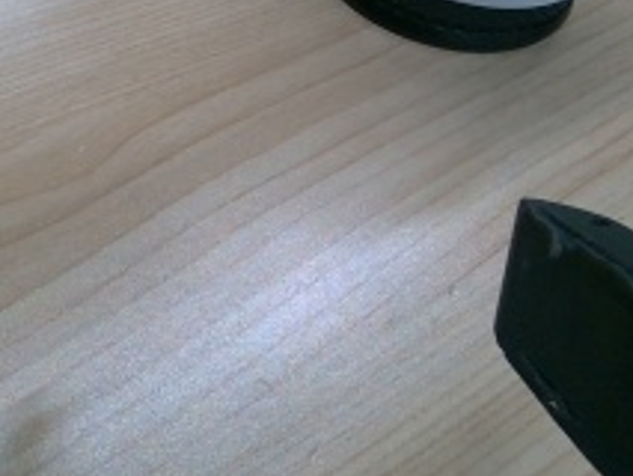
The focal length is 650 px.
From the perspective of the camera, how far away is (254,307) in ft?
0.459

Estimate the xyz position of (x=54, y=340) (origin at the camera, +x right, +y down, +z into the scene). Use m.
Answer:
(-0.054, 0.021, 0.126)

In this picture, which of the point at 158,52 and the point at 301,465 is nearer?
the point at 301,465

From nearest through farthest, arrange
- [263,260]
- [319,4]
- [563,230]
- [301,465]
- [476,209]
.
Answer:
[563,230] < [301,465] < [263,260] < [476,209] < [319,4]

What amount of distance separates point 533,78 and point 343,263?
0.091 m

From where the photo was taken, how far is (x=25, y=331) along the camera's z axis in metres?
0.125

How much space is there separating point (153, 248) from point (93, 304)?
19 millimetres

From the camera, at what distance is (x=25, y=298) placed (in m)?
0.129

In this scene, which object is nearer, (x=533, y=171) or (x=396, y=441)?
(x=396, y=441)

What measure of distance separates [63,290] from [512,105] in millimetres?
132

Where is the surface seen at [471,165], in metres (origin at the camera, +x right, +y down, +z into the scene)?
(0.039, -0.019, 0.176)

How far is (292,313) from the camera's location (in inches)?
5.57

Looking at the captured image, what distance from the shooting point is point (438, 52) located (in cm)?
19.9

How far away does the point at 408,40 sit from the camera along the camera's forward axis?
0.200 metres

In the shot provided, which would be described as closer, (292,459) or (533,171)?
(292,459)

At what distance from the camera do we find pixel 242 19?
0.626 feet

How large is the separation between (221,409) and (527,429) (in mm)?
62

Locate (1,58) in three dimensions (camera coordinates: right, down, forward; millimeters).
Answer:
(-85, -49, 163)

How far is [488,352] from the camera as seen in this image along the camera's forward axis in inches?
5.78

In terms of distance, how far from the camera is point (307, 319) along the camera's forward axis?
5.57 inches

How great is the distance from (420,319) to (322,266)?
0.024 meters

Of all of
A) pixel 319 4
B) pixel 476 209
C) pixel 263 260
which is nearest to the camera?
pixel 263 260

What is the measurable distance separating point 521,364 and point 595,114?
12.0 centimetres
